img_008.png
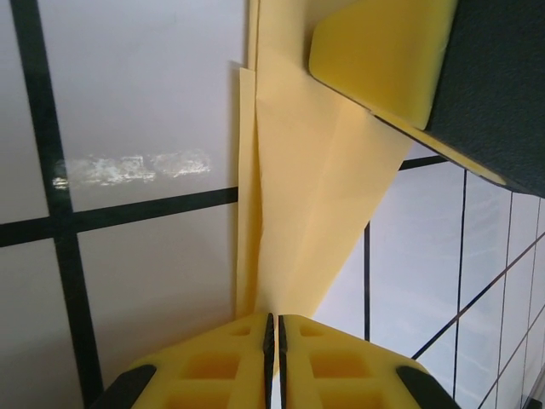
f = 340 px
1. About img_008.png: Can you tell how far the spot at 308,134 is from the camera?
102 mm
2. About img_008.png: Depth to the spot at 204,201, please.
83 mm
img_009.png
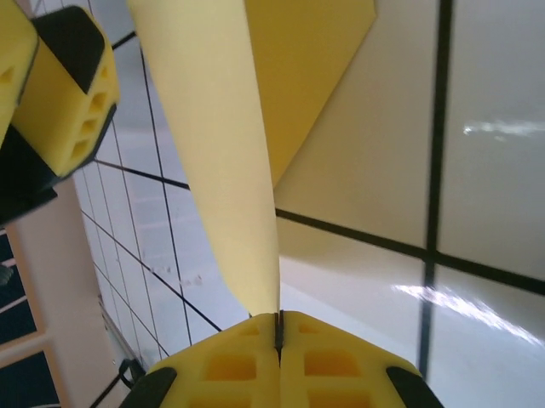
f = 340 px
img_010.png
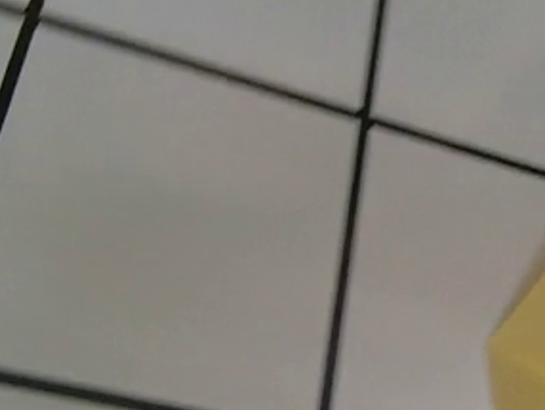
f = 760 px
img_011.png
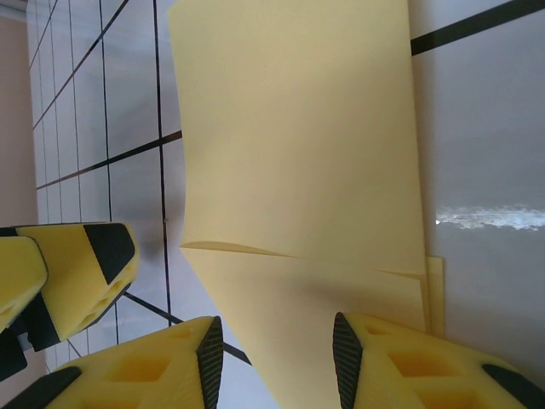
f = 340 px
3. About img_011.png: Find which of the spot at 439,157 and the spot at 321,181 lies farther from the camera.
The spot at 321,181
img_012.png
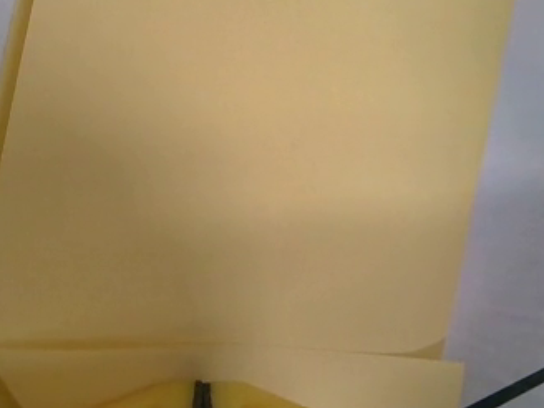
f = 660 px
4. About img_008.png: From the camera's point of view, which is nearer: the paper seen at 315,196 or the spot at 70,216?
The spot at 70,216
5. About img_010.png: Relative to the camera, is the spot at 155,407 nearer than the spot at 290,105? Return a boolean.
True
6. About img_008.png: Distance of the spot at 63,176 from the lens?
62 mm
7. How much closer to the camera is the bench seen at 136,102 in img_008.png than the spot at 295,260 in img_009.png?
78 mm
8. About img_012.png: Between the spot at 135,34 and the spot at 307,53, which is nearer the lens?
The spot at 135,34
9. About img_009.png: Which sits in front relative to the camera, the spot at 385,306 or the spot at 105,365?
The spot at 385,306
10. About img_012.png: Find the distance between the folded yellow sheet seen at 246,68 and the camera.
93 mm
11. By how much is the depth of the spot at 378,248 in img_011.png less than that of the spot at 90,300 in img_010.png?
105 mm
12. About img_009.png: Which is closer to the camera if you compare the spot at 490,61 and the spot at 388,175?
The spot at 490,61
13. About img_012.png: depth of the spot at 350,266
115 mm
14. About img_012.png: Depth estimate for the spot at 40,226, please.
75 mm
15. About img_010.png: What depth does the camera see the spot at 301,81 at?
236 mm
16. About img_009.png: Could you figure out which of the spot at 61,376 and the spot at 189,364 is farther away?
The spot at 61,376
